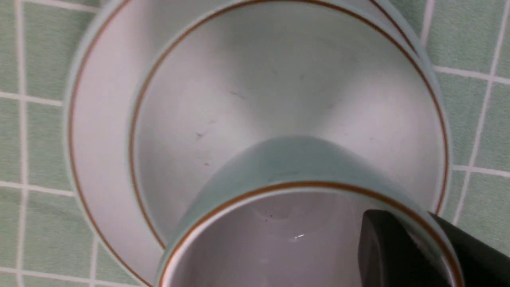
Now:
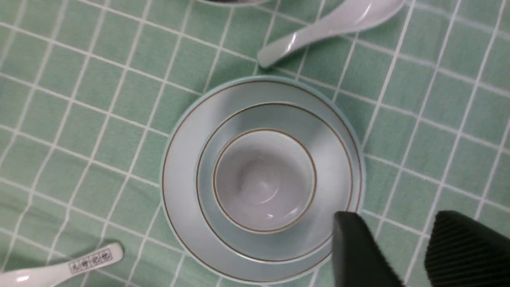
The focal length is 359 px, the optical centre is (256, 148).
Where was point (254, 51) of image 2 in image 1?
out of view
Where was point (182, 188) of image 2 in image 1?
[121, 203]
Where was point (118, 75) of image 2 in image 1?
out of view
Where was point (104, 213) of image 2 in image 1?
[10, 260]
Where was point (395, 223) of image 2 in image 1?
[488, 171]
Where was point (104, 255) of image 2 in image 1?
out of view
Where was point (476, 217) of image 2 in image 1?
out of view
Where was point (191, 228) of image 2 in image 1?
[157, 261]
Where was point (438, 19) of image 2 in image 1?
out of view
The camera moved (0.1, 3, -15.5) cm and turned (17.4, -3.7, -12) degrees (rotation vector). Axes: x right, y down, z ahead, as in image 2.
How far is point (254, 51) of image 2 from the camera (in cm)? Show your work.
In image 1: out of view, so can't triangulate
Estimated depth ≈ 34.3 cm
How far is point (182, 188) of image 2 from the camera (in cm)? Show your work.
In image 1: (121, 203)
Lens distortion: small
Corrected for the turn = (121, 203) rotated by (-17.4, 3.7, 12) degrees = (116, 290)
Shift in y = 290 − 188 = 102 px
Pixels from centre = 290 − 148 = 142 px
Depth = (focal length × move down − pixels from centre × move ahead) ÷ shift = (359 × 3 − 142 × (-15.5)) ÷ 102 = (1077 − (-2201)) ÷ 102 = 3278 ÷ 102 = 32.1 cm
